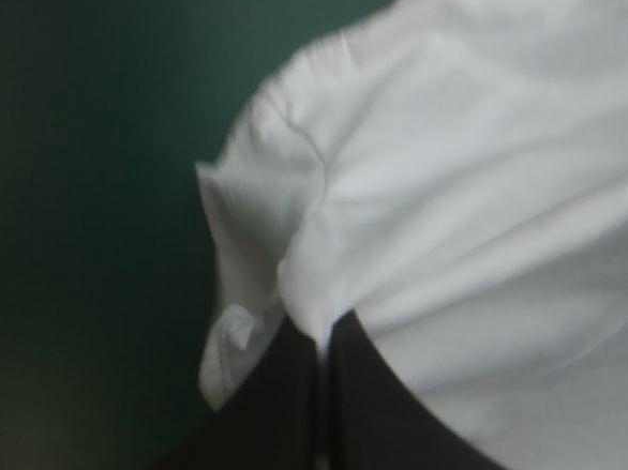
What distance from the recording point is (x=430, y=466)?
6.4 cm

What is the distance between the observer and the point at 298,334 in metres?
0.101

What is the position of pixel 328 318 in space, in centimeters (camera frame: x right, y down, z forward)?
(0.3, 1.7, 10.9)

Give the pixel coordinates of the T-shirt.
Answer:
(464, 220)

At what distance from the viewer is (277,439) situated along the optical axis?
0.070m

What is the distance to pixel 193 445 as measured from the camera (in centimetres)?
6.9

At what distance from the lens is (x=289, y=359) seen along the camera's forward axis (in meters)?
0.092

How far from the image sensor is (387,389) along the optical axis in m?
0.084

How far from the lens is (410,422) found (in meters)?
0.075

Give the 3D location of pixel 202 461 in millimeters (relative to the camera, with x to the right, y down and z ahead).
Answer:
(-13, 27, 64)

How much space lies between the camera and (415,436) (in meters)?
0.071
